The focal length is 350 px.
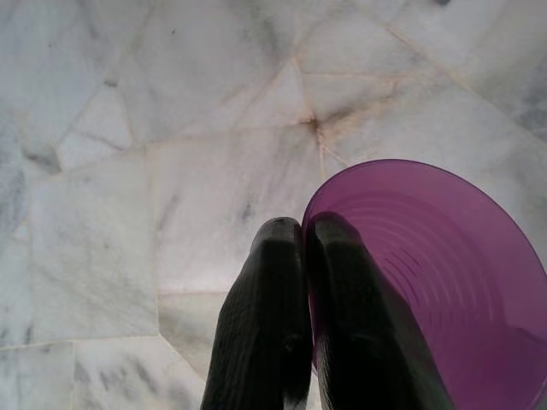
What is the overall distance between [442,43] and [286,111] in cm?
30.9

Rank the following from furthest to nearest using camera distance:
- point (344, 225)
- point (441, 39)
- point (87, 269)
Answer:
point (87, 269), point (441, 39), point (344, 225)

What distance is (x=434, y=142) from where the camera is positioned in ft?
2.071

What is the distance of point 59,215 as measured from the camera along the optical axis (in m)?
0.818

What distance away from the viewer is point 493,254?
0.354 ft

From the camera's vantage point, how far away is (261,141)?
705 mm

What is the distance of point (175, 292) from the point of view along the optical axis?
0.741 metres

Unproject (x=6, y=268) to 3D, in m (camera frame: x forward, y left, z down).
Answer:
(0.848, 0.669, 0.154)

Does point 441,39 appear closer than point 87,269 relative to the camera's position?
Yes

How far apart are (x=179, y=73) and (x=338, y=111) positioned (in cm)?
36.2

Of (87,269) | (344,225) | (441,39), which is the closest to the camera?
(344,225)

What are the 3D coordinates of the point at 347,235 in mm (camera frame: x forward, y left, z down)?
(80, -16, 7)

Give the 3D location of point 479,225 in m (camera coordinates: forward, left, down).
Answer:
(0.111, -0.064, 0.006)

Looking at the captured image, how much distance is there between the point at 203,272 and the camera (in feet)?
2.386

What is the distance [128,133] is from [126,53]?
188 millimetres

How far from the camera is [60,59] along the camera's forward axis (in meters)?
0.825

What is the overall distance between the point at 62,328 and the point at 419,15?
3.316ft

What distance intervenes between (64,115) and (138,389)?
0.649 meters

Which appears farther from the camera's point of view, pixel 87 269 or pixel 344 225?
pixel 87 269

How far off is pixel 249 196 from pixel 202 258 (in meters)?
0.165

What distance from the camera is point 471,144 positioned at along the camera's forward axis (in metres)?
0.619

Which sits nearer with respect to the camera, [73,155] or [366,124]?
[366,124]

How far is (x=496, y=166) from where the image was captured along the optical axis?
611 mm
